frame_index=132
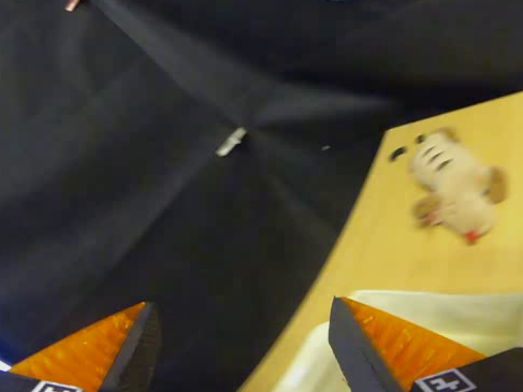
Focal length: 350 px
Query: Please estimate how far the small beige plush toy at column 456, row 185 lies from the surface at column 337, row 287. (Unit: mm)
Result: The Euclidean distance from the small beige plush toy at column 456, row 185 to the surface at column 337, row 287 measures 296 mm.
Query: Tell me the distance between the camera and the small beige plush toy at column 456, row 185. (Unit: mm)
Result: The distance from the camera to the small beige plush toy at column 456, row 185 is 489 mm.
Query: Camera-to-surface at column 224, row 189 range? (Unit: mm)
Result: The range from the camera to the surface at column 224, row 189 is 993 mm.
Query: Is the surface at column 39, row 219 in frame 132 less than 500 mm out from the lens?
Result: no
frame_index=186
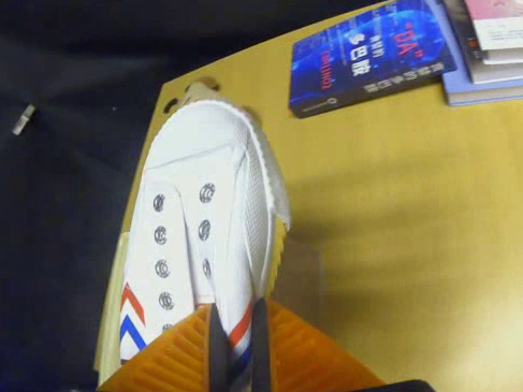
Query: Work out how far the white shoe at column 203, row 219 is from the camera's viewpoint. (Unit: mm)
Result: From the lens, the white shoe at column 203, row 219 is about 157 mm away.
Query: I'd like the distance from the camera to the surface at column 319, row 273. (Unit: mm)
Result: The surface at column 319, row 273 appears at a camera distance of 436 mm.
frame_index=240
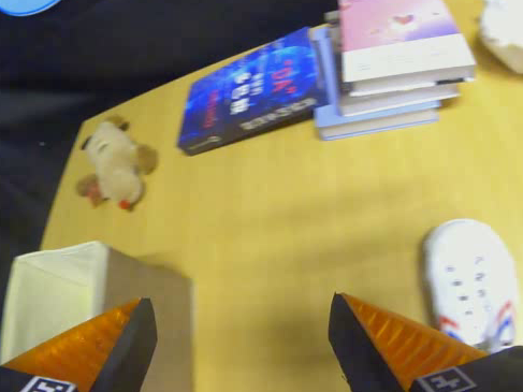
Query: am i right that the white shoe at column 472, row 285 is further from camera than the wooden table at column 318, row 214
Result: no
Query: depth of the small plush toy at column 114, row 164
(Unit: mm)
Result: From the viewpoint of this photo, the small plush toy at column 114, row 164 is 595 mm away.
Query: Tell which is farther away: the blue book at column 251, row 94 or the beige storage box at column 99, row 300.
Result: Between the blue book at column 251, row 94 and the beige storage box at column 99, row 300, the more distant from the lens is the blue book.
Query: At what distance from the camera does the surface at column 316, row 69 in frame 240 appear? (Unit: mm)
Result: Looking through the camera, the surface at column 316, row 69 in frame 240 is about 459 mm away.
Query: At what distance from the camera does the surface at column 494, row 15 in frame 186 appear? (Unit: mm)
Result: Seen from the camera, the surface at column 494, row 15 in frame 186 lies at a depth of 324 mm.
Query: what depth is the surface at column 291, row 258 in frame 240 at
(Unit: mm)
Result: From the lens, the surface at column 291, row 258 in frame 240 is about 417 mm away.
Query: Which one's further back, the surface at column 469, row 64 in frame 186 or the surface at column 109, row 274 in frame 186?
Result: Of the two, the surface at column 469, row 64 in frame 186 and the surface at column 109, row 274 in frame 186, the farther is the surface at column 109, row 274 in frame 186.
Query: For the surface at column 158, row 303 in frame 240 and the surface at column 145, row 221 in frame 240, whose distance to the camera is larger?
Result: Depth comparison of the surface at column 158, row 303 in frame 240 and the surface at column 145, row 221 in frame 240: the farther is the surface at column 145, row 221 in frame 240.
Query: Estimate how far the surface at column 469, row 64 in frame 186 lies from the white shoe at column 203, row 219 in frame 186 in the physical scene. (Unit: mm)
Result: The straight-line distance between the white shoe at column 203, row 219 in frame 186 and the surface at column 469, row 64 in frame 186 is 411 mm.
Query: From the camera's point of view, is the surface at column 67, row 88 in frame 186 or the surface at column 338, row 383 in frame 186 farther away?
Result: Of the surface at column 338, row 383 in frame 186 and the surface at column 67, row 88 in frame 186, the one farther from the camera is the surface at column 67, row 88 in frame 186.
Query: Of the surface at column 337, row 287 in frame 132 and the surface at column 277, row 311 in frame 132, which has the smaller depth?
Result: Of the surface at column 337, row 287 in frame 132 and the surface at column 277, row 311 in frame 132, the lower depth value goes to the surface at column 337, row 287 in frame 132.
